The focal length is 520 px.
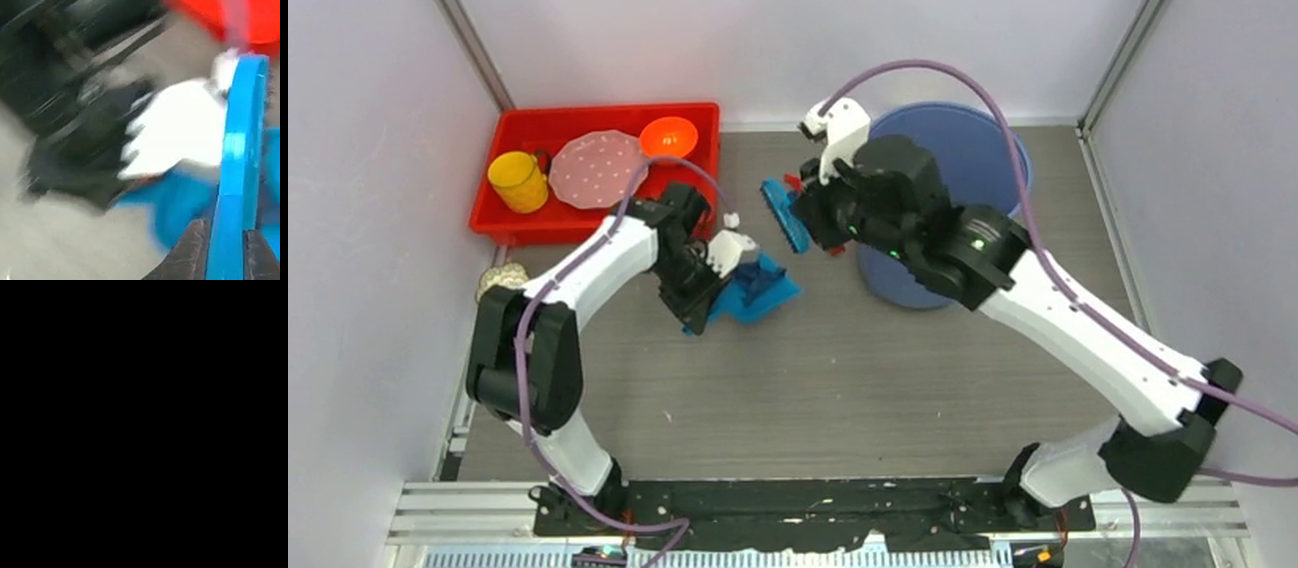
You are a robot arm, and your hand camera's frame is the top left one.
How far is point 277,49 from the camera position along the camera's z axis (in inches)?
20.79

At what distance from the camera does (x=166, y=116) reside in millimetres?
330

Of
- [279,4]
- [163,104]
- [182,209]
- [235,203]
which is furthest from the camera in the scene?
[279,4]

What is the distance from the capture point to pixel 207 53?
0.565m

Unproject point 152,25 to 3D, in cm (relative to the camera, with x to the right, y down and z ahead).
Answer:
(0.8, -6.3, 29.6)

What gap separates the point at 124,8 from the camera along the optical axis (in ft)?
0.914

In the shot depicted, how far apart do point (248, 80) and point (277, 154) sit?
27.1cm

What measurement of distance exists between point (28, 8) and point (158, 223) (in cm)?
22.5

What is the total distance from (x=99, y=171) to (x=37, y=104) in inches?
2.47

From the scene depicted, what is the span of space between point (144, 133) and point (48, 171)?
69 millimetres

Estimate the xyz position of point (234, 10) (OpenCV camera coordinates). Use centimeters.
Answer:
(10.4, -14.3, 57.4)

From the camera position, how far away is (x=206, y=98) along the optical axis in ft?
1.050

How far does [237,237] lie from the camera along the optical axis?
122mm

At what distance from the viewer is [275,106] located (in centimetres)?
52.2

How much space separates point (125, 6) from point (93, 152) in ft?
0.334

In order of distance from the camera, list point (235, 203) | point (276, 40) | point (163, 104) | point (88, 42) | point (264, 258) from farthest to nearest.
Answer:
point (276, 40) > point (163, 104) > point (88, 42) > point (235, 203) > point (264, 258)

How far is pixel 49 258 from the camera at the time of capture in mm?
521

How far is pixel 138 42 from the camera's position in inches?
11.86

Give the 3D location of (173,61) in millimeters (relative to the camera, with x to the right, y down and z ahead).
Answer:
(37, -84, 571)

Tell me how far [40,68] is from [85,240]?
10.34 inches

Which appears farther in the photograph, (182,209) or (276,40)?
(276,40)

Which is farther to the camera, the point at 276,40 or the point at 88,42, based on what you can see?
the point at 276,40

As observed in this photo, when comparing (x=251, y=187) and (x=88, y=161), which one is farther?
(x=88, y=161)
